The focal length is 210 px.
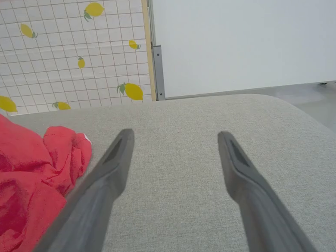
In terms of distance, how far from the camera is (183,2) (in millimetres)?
934

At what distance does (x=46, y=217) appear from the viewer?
0.192 m

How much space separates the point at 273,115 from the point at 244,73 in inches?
31.76

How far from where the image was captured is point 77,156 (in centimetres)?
27.4

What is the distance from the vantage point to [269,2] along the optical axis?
3.191 feet

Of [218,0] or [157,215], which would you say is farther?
[218,0]

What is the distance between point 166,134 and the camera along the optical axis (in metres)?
0.358

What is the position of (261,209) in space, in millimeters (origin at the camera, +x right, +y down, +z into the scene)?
(29, 26, 68)

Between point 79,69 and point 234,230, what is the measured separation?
896 millimetres

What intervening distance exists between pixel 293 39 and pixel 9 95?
1.403 meters

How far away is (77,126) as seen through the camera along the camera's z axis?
15.79 inches

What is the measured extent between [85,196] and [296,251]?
0.062m

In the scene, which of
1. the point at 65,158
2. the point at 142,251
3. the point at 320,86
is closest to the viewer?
the point at 142,251

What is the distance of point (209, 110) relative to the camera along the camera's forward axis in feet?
1.423

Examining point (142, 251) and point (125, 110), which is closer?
point (142, 251)

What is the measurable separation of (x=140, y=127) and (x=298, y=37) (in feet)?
3.630

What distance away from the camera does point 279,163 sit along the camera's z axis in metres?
0.287

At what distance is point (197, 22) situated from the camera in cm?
98.6

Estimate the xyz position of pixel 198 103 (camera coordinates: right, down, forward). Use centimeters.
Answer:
(6.8, -4.9, 46.4)

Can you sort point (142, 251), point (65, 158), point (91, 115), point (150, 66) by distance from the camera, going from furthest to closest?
point (150, 66), point (91, 115), point (65, 158), point (142, 251)

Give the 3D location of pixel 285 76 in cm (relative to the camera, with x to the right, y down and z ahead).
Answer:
(66.1, -27.8, 118.0)

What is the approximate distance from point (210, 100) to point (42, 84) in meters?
0.799

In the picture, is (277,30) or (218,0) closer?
(218,0)
